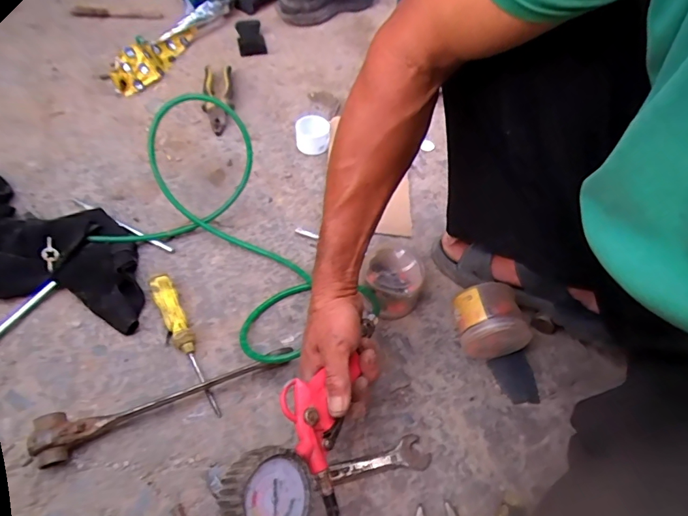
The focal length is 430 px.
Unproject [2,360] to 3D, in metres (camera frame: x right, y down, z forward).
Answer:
(-0.410, 0.123, 0.514)

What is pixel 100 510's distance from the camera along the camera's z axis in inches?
17.12

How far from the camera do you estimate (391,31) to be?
1.171 feet

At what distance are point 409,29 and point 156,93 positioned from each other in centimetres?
68.0

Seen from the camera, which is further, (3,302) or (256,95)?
(256,95)

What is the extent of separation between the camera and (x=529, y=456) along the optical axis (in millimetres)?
497

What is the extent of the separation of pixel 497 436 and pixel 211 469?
33.0 centimetres

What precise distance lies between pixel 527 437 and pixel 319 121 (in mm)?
582

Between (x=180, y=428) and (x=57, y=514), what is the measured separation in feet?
0.437

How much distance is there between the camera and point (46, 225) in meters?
0.596

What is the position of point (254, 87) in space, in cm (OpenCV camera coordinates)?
(-18.3, -35.0, 87.9)

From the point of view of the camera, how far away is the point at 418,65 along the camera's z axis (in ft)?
1.150

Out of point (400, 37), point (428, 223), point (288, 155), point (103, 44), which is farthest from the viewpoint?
point (103, 44)

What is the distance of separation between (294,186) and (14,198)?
1.395 ft

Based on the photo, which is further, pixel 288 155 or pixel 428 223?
pixel 288 155

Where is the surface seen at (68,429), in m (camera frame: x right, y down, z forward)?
(-0.287, 0.179, 0.446)

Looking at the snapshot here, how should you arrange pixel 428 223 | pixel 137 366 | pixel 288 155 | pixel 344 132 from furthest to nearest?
pixel 288 155 → pixel 428 223 → pixel 137 366 → pixel 344 132

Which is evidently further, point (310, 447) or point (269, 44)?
point (269, 44)

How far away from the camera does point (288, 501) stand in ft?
1.091

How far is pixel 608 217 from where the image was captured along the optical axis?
282 millimetres

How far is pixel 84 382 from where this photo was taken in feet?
1.661

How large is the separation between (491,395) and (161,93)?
32.01 inches

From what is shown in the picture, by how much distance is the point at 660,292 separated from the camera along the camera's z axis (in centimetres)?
24.6
